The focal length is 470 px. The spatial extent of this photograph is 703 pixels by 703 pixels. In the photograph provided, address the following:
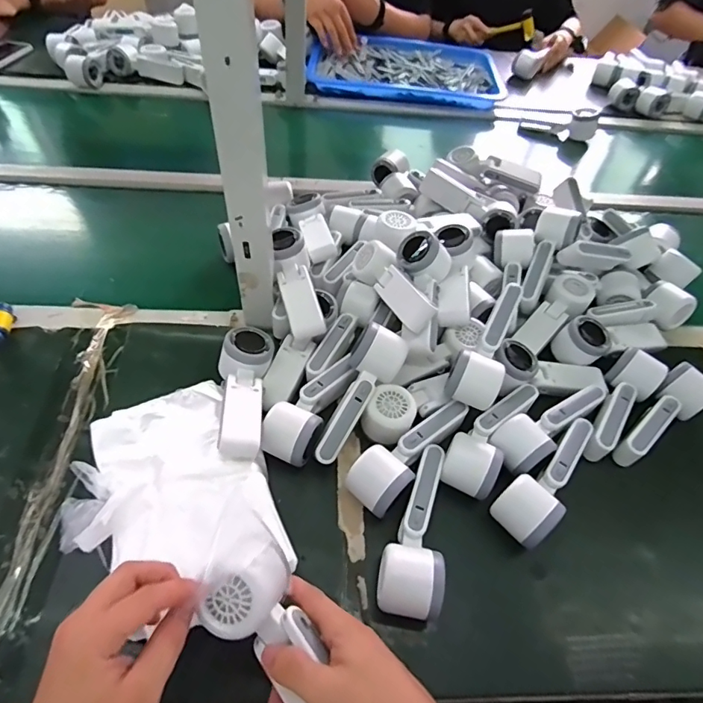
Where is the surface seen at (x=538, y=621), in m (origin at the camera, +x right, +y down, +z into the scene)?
(0.185, 0.267, 0.463)

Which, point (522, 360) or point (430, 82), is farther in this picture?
point (430, 82)

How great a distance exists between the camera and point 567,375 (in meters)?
0.597

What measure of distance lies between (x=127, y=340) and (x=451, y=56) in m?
1.147

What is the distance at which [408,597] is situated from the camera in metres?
0.410

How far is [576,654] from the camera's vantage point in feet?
1.410

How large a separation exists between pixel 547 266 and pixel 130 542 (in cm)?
61.3

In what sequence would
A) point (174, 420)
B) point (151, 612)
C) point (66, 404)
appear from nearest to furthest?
point (151, 612)
point (174, 420)
point (66, 404)

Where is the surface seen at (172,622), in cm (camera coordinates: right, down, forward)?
(-11.7, 17.8, 30.6)

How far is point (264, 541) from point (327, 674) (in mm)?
96

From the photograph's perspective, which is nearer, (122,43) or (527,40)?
(122,43)

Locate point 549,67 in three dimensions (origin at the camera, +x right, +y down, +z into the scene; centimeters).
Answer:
(54.6, -78.2, 128.8)

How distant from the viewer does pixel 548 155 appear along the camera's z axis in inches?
42.10

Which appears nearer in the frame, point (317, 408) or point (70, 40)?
point (317, 408)

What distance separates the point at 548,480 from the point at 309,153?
93.2 centimetres

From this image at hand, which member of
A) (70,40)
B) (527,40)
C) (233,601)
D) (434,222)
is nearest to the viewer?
(233,601)

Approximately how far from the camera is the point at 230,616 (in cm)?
33.2

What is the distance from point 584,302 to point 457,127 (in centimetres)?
67.4

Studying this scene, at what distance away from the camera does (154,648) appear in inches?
11.60

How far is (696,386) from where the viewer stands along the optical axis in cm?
56.9

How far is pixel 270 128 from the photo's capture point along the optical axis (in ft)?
3.618

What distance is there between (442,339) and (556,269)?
0.800 feet

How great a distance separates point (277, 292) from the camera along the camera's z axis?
58.9cm
